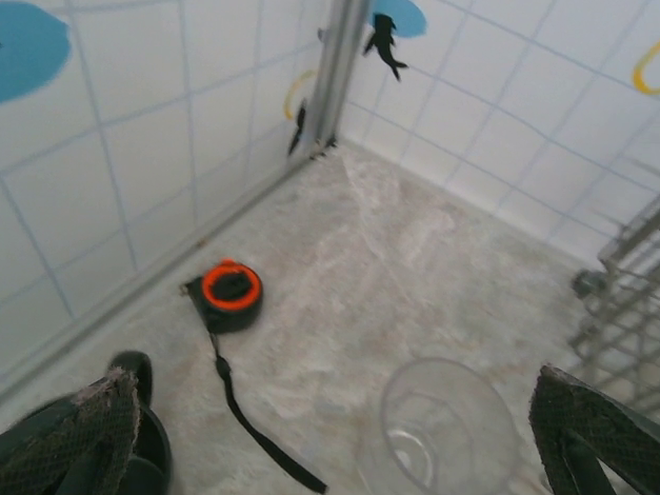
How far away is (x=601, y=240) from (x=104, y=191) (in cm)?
53.6

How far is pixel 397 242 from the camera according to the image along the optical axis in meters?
0.46

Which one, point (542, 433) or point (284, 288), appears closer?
point (542, 433)

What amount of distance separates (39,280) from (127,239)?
0.08m

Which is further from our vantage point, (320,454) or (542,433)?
(320,454)

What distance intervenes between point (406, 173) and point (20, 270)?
43.1 cm

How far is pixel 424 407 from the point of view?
333 mm

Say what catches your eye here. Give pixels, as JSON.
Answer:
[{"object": "clear glass", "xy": [448, 430]}]

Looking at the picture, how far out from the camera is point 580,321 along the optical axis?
1.423 ft

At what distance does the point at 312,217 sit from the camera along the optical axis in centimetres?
45.6

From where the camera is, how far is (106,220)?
1.109 feet

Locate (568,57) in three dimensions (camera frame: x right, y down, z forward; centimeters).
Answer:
(24.0, -19.0, 41.1)

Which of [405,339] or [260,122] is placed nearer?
[405,339]

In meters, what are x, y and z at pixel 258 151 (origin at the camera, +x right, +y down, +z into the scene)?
(-0.086, -0.116, 0.497)

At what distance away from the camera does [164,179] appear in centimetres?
37.4

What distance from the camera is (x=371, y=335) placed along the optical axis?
1.217 ft

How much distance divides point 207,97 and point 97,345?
0.23 m

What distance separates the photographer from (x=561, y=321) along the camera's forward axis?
0.43 metres
